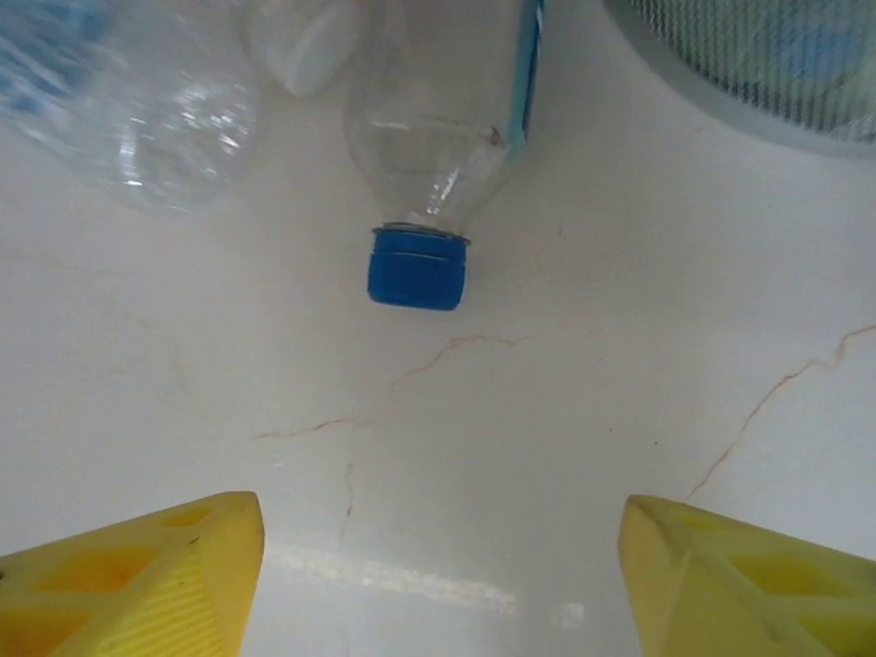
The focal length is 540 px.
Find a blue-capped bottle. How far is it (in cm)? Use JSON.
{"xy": [438, 123], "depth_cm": 14.8}
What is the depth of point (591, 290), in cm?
19.6
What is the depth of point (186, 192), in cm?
20.3
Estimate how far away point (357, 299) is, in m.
0.201
